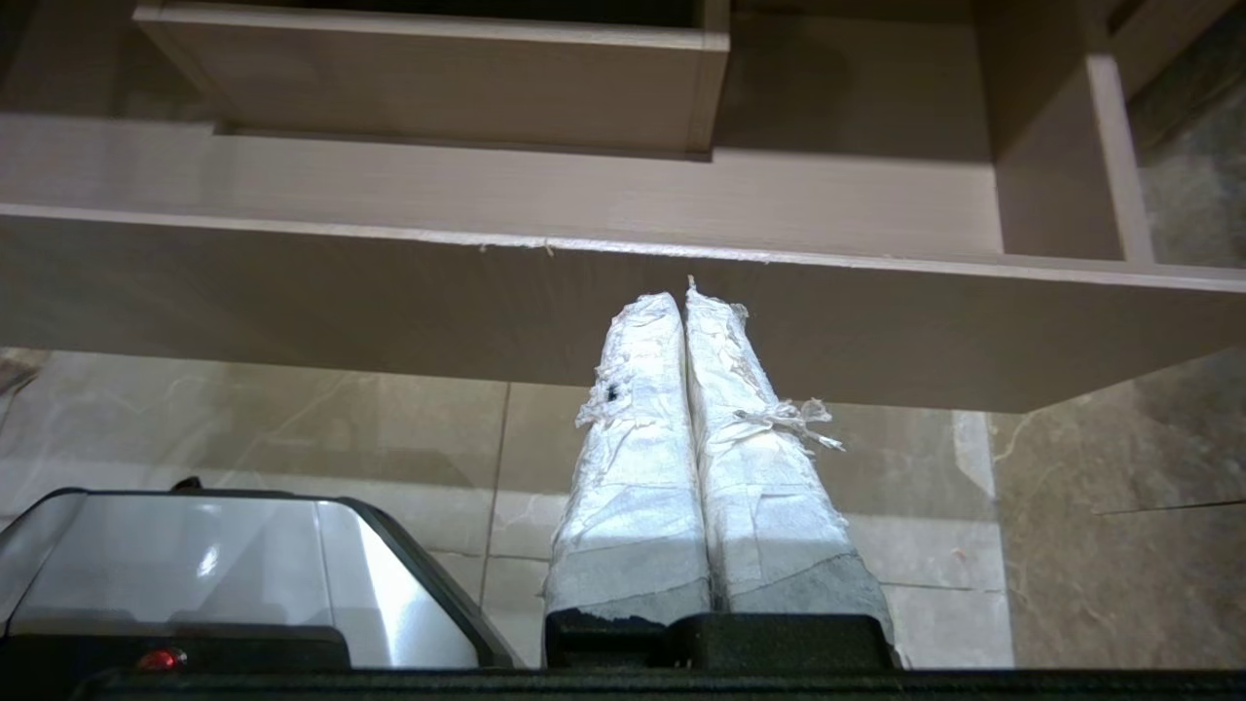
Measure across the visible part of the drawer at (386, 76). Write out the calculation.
Physical size: about 42.1 cm
Opposite edges: (188, 76), (722, 76)
Apparent size = 722 - 188 = 534 px
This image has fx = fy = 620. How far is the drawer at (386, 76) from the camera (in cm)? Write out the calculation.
Distance from the camera = focal length * physical size / apparent size = 620 * 42.1 / 534 = 48.9 cm
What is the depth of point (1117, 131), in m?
0.406
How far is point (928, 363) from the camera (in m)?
0.412
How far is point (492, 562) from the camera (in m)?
0.686
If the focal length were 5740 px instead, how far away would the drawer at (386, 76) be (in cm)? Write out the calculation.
Distance from the camera = focal length * physical size / apparent size = 5740 * 42.1 / 534 = 452.5 cm
